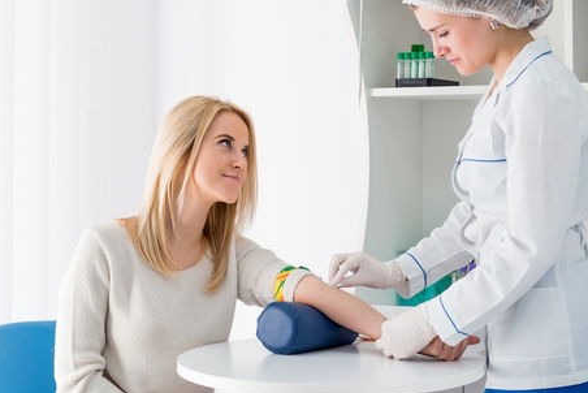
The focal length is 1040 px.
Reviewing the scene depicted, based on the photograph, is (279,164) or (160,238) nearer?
(160,238)

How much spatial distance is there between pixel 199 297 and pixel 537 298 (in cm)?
65

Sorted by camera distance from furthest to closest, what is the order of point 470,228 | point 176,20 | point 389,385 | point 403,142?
1. point 176,20
2. point 403,142
3. point 470,228
4. point 389,385

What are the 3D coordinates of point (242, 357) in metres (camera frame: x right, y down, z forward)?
(-0.09, 0.28, 1.82)

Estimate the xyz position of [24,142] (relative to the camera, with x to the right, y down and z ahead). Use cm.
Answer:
(-72, -14, 280)

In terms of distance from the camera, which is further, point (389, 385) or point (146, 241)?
point (146, 241)

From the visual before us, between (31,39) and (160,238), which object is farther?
(31,39)

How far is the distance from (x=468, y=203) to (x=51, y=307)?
4.48 ft

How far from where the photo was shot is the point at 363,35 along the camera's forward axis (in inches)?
101

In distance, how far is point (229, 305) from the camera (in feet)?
6.71

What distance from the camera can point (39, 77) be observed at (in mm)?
2837

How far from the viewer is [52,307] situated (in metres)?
2.91

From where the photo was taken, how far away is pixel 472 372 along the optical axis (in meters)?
1.70

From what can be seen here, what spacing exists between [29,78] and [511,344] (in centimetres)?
162

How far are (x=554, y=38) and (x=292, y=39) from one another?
33.8 inches

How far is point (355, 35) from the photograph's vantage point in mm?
2537

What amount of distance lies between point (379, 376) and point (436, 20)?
65 centimetres

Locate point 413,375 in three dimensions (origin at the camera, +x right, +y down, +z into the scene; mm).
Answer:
(188, 283, 1647)

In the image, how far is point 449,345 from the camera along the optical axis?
1.76m

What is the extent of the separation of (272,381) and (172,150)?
1.87 ft

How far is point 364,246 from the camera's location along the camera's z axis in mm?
2550

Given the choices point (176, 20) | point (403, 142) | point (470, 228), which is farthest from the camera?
point (176, 20)

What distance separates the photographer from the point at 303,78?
3.17m
